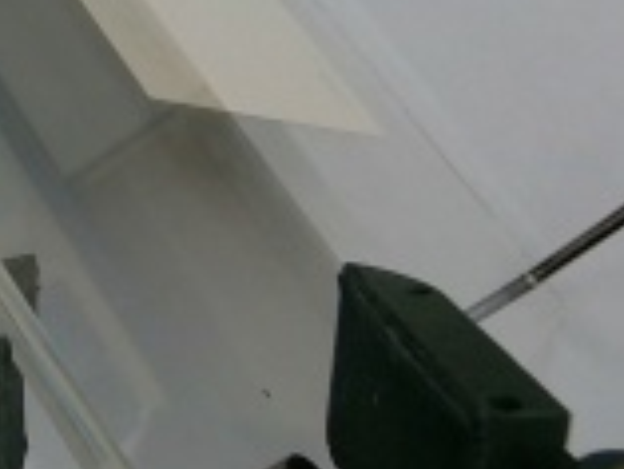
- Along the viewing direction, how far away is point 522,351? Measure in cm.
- Approximately 28.4 cm
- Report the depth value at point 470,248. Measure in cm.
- Approximately 29.6 cm
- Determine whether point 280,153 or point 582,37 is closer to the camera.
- Point 280,153
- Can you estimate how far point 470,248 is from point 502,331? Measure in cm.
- Approximately 2.9 cm
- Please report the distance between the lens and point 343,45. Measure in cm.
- Approximately 31.8 cm
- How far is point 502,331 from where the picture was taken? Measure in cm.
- Approximately 28.5 cm
